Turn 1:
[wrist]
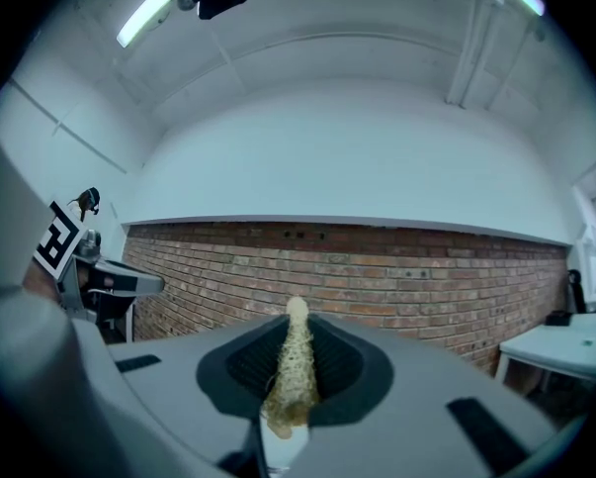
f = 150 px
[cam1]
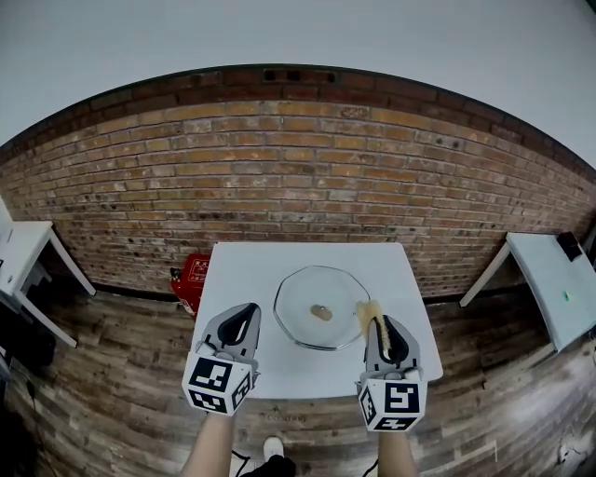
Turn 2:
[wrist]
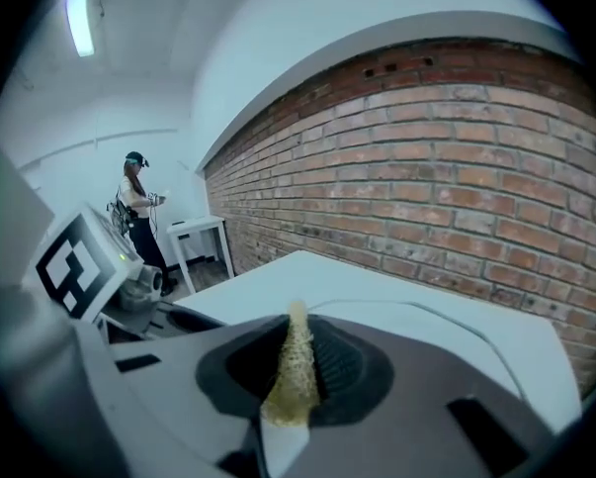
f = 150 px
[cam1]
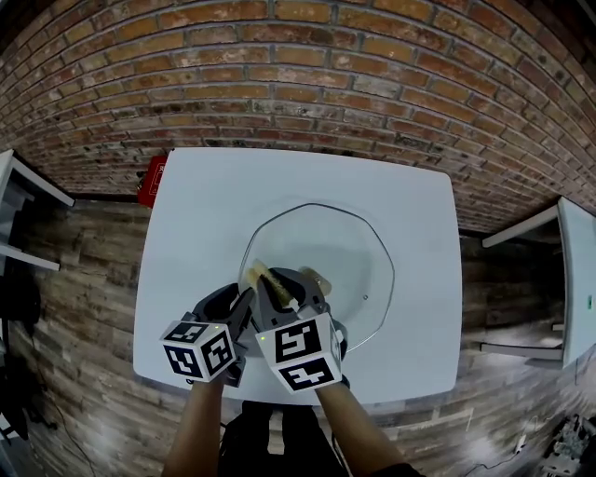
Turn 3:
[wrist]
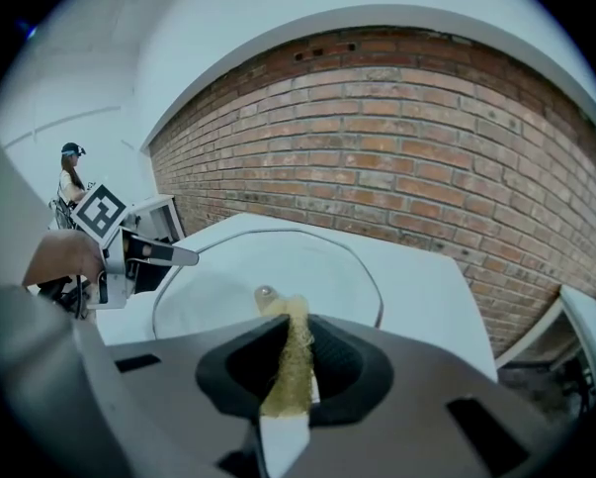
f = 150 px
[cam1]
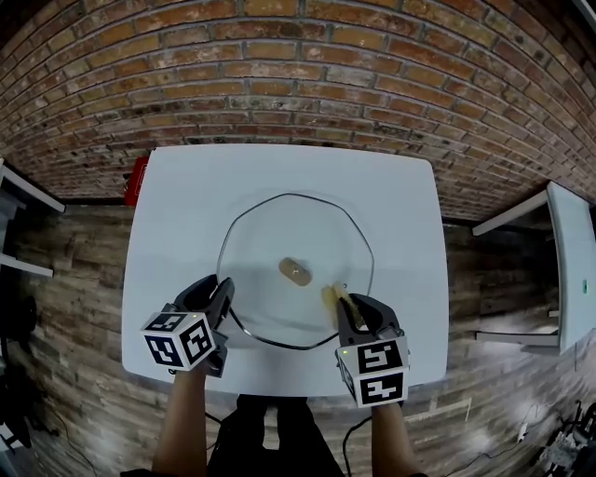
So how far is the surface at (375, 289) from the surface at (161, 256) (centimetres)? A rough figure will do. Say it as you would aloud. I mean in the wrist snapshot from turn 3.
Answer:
Thirty-six centimetres
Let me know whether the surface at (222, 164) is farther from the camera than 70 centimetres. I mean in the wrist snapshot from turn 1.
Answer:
Yes
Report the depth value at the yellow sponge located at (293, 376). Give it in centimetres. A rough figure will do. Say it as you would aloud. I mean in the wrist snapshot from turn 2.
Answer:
Eight centimetres
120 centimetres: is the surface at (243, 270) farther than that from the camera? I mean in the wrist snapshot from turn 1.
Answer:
No
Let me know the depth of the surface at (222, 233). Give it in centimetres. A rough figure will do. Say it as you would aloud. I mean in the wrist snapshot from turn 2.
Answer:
One hundred fifty-three centimetres
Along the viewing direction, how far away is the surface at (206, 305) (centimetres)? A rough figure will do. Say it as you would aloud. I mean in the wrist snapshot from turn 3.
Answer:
Twenty-three centimetres
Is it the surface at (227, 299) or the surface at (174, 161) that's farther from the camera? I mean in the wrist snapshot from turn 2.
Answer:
The surface at (174, 161)
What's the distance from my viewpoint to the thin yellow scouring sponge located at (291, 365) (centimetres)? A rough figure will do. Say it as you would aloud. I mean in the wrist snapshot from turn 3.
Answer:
Eight centimetres
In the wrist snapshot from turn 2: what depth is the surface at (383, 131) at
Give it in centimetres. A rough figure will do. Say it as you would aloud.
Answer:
Thirty-five centimetres
